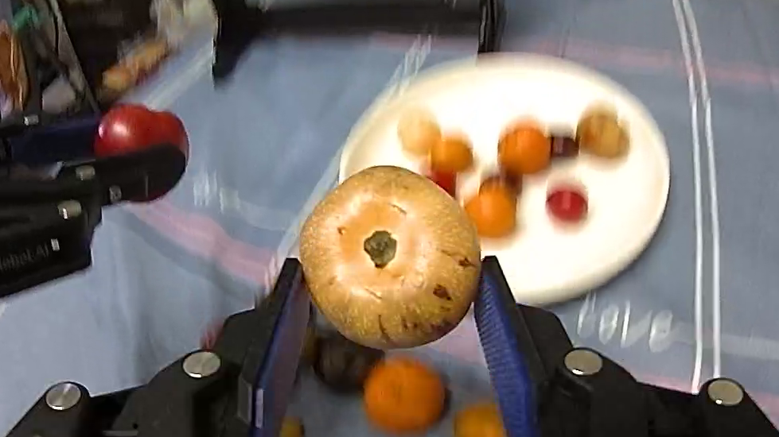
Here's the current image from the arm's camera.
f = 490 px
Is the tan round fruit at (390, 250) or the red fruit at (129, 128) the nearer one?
tan round fruit
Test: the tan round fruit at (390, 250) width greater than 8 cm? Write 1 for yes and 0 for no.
0
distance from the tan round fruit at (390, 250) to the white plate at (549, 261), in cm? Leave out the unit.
24.6
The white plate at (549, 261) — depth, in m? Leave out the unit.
0.322
